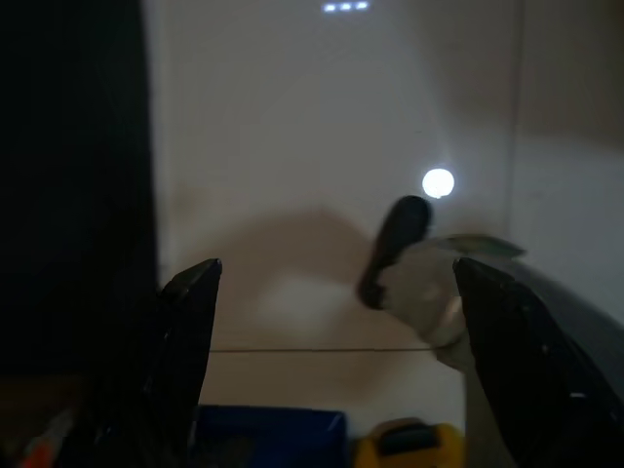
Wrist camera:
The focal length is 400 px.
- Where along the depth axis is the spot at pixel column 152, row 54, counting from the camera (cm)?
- It's 61.3 cm away.
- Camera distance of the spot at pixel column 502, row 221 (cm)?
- Depth: 65.1 cm.
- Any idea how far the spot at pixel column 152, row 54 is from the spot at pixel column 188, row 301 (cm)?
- Somewhere around 64.3 cm.
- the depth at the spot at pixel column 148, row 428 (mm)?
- About 68 mm from the camera.
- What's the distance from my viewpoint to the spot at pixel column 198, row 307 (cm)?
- Around 9.1 cm.
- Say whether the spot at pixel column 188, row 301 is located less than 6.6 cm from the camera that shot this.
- no
